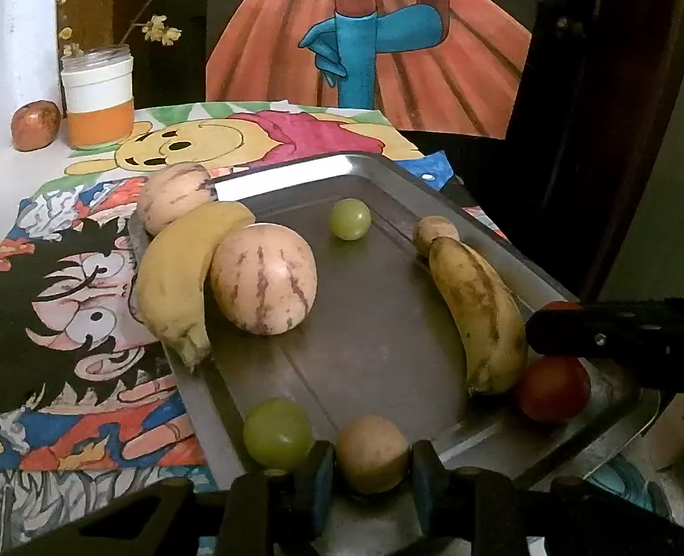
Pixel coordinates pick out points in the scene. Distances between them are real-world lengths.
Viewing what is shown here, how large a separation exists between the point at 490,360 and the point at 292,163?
23.9 cm

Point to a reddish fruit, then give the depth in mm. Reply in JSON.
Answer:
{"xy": [36, 125], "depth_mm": 434}

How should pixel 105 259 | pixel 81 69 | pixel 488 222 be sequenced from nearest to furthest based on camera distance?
pixel 105 259, pixel 488 222, pixel 81 69

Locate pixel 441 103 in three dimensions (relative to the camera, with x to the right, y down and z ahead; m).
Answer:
(0.187, -0.344, 0.836)

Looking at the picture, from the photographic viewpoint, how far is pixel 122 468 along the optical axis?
15.0 centimetres

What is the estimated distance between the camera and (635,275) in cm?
71.6

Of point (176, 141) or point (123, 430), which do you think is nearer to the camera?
point (123, 430)

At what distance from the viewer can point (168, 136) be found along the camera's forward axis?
471 millimetres

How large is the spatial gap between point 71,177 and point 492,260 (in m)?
0.380

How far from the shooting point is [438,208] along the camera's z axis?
30.7 centimetres

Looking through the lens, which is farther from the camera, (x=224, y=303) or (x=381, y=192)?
(x=381, y=192)

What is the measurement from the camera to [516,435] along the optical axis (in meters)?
0.176

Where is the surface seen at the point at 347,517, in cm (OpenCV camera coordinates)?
(0.1, 8.3, 14.5)

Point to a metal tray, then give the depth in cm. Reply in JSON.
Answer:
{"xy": [368, 346], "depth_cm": 21.7}

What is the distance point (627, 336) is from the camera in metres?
0.128

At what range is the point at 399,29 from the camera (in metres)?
0.735

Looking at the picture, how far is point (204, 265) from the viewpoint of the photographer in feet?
0.674

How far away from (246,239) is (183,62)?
0.659 meters

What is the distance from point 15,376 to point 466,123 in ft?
2.882
